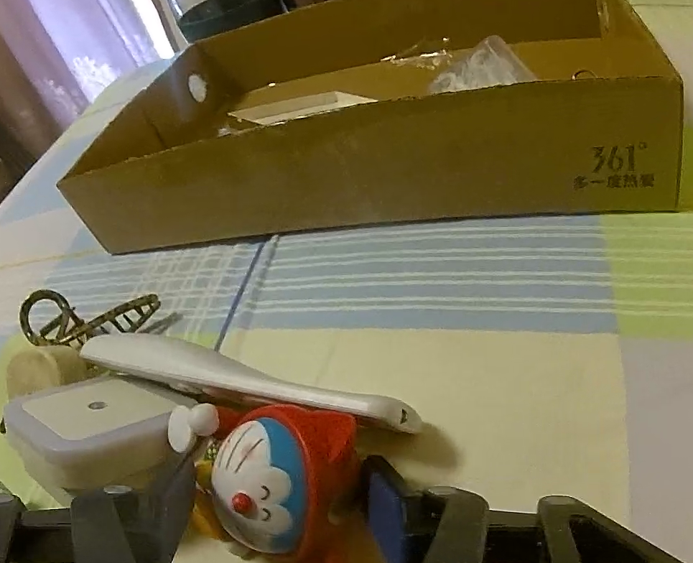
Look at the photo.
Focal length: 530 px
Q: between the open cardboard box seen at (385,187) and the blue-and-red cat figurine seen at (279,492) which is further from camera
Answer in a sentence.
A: Of the open cardboard box seen at (385,187) and the blue-and-red cat figurine seen at (279,492), the one with the larger depth is the open cardboard box.
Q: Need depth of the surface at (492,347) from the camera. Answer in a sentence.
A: In this image, the depth of the surface at (492,347) is roughly 19.4 centimetres.
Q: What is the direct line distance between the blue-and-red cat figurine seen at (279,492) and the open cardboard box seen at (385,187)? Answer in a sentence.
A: The 3D distance between the blue-and-red cat figurine seen at (279,492) and the open cardboard box seen at (385,187) comes to 15.6 centimetres.
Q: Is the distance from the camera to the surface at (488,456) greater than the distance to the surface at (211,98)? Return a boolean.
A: False
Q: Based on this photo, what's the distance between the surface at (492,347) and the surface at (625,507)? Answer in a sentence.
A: A straight line from the surface at (492,347) to the surface at (625,507) would be 7.8 centimetres long.
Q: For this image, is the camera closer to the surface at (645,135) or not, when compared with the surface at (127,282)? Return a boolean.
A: True
